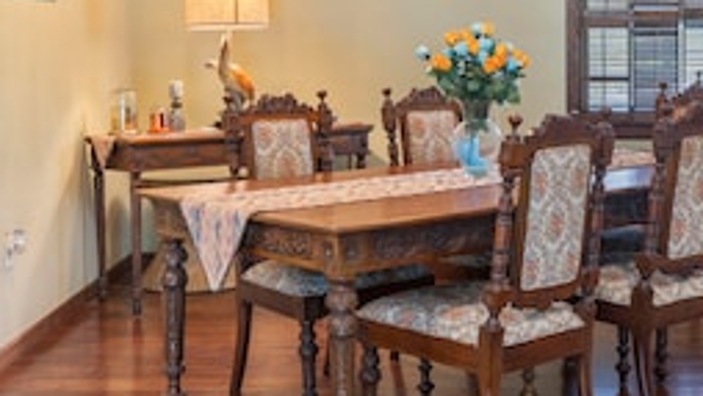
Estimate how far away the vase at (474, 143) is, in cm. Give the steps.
Opposite edges: (486, 102), (469, 174)
Physical size ~ 26.4 cm
Size in the image = sqrt((486 - 469)**2 + (174 - 102)**2) = 74 px
Focal length ~ 1230 px
Depth = focal length * physical size / size in the image = 1230 * 26.4 / 74 = 438.8 cm
